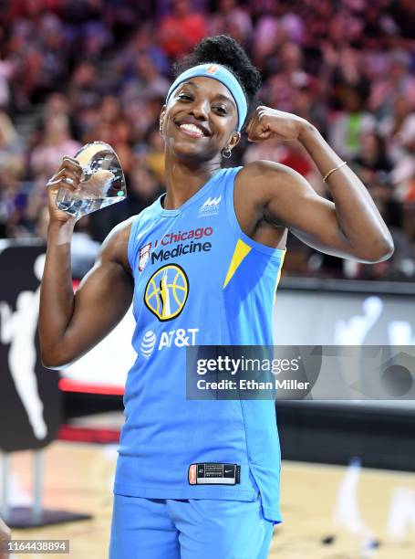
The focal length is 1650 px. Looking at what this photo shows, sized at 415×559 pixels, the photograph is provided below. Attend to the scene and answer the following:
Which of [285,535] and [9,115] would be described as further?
[9,115]

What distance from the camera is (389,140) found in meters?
15.8

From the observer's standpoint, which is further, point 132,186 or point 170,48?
point 170,48

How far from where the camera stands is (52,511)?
9.26 meters

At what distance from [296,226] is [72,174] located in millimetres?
808

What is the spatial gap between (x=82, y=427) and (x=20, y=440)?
3.76m

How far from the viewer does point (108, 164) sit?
4642 millimetres

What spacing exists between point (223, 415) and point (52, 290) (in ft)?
2.48

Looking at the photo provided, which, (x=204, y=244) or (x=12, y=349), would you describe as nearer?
(x=204, y=244)

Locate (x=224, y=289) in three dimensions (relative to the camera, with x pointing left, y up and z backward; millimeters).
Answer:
(-42, -23, -3994)

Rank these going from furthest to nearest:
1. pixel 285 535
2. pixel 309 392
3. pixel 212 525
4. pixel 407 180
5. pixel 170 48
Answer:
1. pixel 170 48
2. pixel 407 180
3. pixel 285 535
4. pixel 309 392
5. pixel 212 525

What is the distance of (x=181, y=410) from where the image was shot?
3994 mm

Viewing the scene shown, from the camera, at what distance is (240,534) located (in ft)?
12.6

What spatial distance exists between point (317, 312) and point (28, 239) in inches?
111

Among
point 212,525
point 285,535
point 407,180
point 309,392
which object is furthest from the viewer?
point 407,180

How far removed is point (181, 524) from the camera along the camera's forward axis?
12.8 ft

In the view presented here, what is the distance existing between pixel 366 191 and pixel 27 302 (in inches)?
223

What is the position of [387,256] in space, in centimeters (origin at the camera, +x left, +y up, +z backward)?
(-42, 5, -384)

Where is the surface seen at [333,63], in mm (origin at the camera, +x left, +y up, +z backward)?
(-1370, 2347, -17944)

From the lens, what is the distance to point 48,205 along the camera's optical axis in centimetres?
455

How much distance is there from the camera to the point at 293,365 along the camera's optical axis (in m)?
4.40

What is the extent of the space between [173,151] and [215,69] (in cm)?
25

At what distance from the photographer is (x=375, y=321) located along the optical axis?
1119cm
